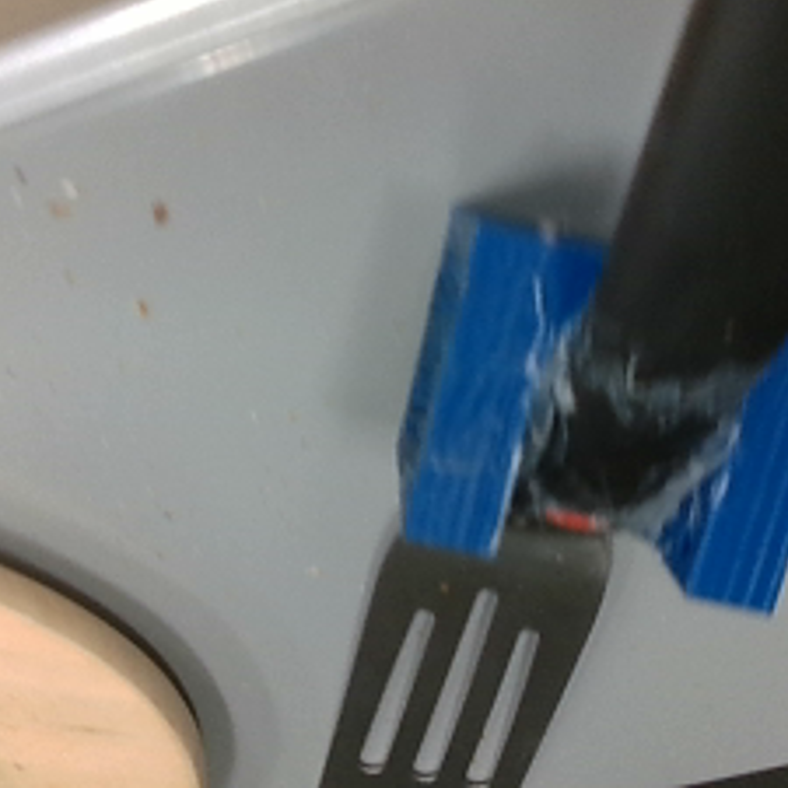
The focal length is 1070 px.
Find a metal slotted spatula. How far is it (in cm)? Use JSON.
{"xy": [471, 642], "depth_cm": 20.8}
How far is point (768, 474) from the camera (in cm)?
13.7
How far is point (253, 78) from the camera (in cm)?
15.6
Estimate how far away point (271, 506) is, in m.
0.195
